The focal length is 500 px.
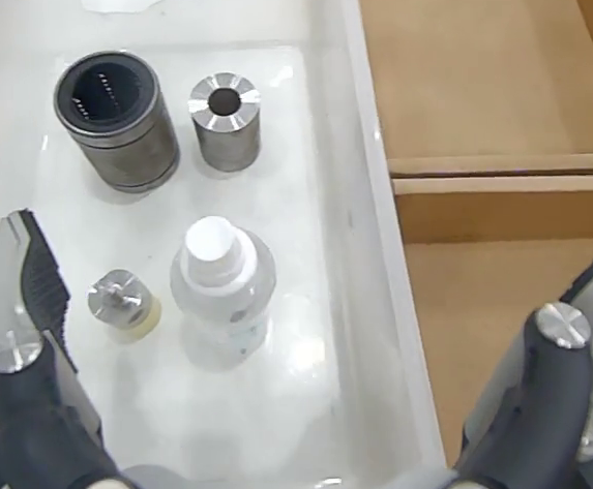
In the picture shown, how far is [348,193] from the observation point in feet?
0.797

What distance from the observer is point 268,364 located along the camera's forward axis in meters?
0.277

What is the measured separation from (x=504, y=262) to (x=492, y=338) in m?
0.046

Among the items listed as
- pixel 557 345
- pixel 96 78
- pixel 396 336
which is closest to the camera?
pixel 557 345

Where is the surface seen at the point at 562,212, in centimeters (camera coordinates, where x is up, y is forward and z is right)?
(1.6, 26.3, 14.5)

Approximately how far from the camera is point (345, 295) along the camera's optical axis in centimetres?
28.4

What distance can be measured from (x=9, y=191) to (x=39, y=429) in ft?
0.860

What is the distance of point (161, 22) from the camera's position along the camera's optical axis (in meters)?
0.308

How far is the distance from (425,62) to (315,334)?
201 mm

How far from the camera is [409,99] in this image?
0.324 metres

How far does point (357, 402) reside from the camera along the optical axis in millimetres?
268

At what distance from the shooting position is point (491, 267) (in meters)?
0.292

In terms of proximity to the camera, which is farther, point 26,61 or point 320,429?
point 26,61

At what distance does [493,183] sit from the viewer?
0.236m

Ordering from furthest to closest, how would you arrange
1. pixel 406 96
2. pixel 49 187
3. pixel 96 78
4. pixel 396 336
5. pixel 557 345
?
1. pixel 406 96
2. pixel 49 187
3. pixel 96 78
4. pixel 396 336
5. pixel 557 345

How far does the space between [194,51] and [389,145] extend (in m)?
0.149

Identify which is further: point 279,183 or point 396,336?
point 279,183

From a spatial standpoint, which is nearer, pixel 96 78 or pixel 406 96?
pixel 96 78

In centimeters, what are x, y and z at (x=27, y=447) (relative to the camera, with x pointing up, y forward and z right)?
(-2.9, 7.5, -3.9)

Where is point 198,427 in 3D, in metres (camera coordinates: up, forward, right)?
(-0.094, 0.267, -0.051)

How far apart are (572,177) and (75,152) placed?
28.6 centimetres

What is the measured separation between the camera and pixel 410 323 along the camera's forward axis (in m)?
0.188

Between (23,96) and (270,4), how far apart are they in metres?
0.171
